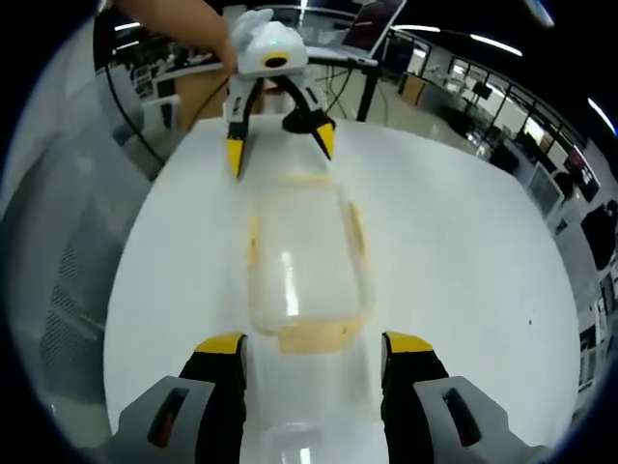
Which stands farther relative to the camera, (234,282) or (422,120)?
(422,120)

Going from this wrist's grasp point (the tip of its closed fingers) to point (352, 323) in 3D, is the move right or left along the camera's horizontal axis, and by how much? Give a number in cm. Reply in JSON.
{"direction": "right", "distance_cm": 2.4}

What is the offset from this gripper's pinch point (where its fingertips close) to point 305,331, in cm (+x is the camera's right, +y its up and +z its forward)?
(-1.7, -2.0, 2.6)

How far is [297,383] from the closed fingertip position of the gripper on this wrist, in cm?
6.3

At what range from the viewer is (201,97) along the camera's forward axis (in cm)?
114.2

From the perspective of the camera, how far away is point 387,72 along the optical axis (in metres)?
3.718

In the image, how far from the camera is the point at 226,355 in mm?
77

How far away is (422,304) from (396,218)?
112mm

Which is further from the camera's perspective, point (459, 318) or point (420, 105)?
point (420, 105)

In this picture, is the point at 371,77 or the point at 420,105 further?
the point at 420,105

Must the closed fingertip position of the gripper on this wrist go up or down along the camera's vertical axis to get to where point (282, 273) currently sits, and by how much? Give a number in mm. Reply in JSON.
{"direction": "up", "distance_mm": 24}

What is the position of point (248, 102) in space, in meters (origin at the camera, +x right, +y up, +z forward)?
(-0.078, 0.164, 0.200)

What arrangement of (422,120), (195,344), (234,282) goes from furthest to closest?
(422,120), (234,282), (195,344)

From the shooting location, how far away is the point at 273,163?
0.275 m

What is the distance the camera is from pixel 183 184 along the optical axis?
0.235 meters

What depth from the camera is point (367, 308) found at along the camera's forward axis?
0.174m

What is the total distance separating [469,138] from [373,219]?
15.470 ft

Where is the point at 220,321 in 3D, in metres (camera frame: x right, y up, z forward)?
(-0.078, -0.070, 0.151)

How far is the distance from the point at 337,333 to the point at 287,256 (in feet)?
0.277

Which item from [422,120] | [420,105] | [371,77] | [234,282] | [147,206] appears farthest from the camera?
[420,105]

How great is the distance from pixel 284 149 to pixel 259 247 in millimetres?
184

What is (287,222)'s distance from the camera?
0.711 feet

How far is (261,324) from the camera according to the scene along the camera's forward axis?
6.11 inches

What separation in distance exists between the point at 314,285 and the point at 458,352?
176 millimetres

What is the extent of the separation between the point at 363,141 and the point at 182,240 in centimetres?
34.6

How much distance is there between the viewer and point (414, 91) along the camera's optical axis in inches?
125.14

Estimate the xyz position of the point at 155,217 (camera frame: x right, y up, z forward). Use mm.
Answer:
(-193, 25, 198)
